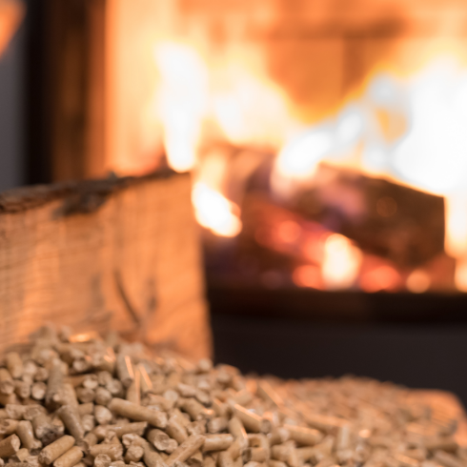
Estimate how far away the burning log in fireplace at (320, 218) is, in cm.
102.8
